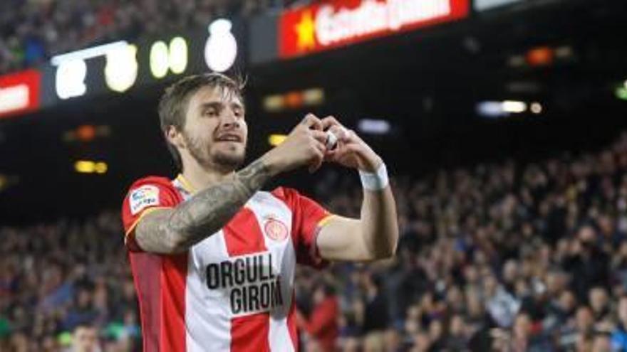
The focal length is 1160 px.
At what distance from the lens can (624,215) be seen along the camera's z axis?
12289 millimetres

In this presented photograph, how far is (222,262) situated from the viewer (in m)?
3.32

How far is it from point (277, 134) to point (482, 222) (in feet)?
26.7

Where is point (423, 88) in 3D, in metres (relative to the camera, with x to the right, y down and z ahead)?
(2.01, -1.60, 21.23)

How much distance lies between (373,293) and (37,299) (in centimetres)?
917

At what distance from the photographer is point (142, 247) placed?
324cm

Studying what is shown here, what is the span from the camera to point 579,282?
35.9ft

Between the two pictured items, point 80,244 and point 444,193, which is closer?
point 444,193

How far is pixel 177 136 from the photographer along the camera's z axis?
11.3 feet

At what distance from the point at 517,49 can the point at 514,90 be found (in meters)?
2.90

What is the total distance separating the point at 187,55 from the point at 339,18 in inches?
88.7

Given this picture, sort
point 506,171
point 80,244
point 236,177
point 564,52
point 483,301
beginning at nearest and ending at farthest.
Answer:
point 236,177 < point 483,301 < point 506,171 < point 564,52 < point 80,244

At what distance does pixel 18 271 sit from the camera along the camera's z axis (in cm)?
2214

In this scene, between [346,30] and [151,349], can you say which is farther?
[346,30]

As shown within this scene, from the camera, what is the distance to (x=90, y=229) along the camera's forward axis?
2416 cm

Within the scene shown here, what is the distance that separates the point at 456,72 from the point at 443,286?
7.80m

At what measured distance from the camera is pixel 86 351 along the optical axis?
7.98m

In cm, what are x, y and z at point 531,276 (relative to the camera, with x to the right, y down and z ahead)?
(220, 102, 1170)

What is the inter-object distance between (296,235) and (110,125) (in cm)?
2134

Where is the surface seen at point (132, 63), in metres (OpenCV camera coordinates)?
(-2.45, -1.53, 15.75)

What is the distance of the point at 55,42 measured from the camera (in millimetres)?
21312

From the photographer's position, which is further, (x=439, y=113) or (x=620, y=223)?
(x=439, y=113)

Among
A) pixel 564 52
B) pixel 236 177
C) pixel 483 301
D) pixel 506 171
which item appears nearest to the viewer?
pixel 236 177
